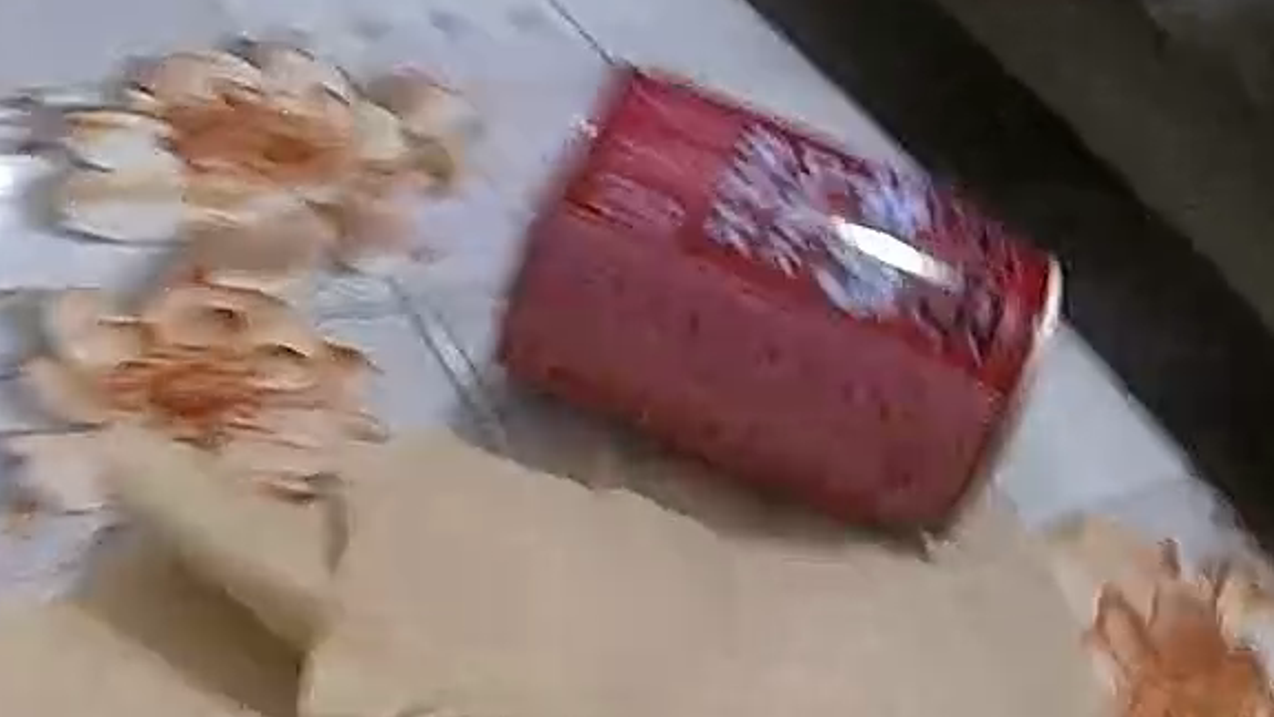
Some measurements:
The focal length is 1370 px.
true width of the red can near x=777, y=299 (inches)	3.5
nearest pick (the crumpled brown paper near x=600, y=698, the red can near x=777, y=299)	crumpled brown paper
